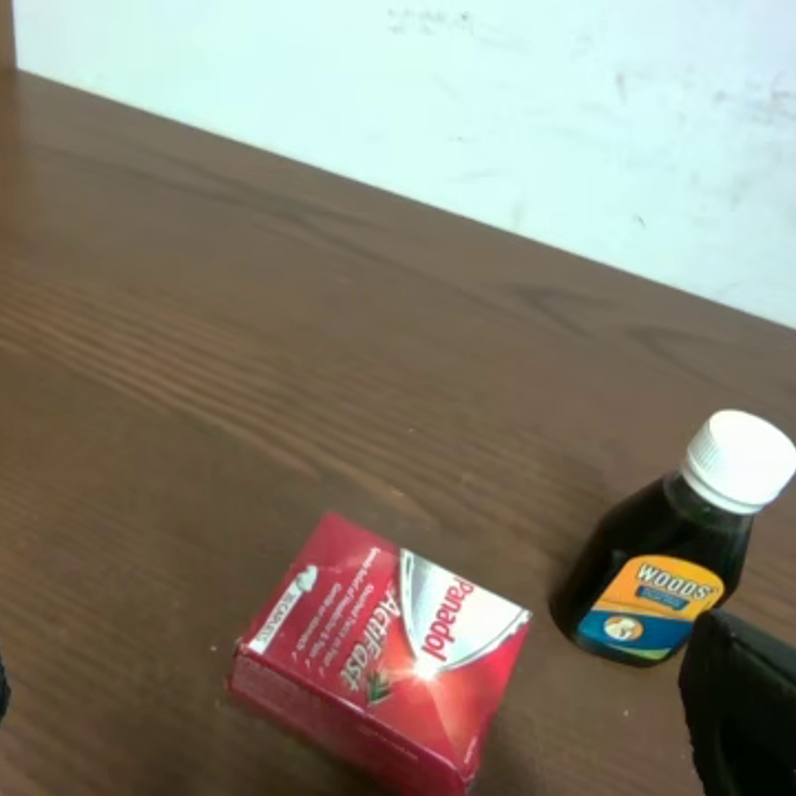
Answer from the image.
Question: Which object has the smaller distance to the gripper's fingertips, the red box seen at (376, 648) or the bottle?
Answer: The red box

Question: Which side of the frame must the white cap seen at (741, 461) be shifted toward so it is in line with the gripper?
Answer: Left

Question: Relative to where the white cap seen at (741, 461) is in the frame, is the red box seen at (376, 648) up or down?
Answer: Down

